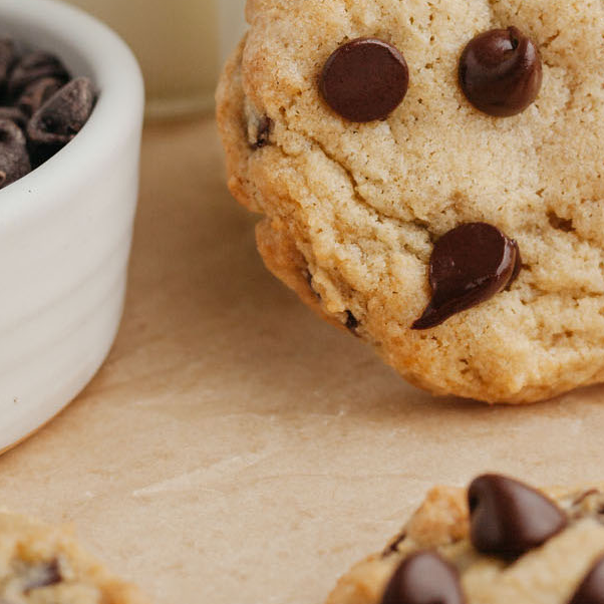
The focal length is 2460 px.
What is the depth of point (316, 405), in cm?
30.4
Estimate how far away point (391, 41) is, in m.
0.299
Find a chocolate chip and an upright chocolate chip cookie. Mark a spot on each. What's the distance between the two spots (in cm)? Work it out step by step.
Chocolate chip: pixel (468, 271), depth ≈ 29.2 cm
Upright chocolate chip cookie: pixel (536, 93), depth ≈ 29.9 cm
Offset across the image ≈ 2.2 cm
Depth offset = 29.9 − 29.2 = 0.7 cm
Straight-line distance = √(offset across the image² + depth offset²) = √(2.2² + 0.7²) = 2.3 cm
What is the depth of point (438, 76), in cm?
29.8
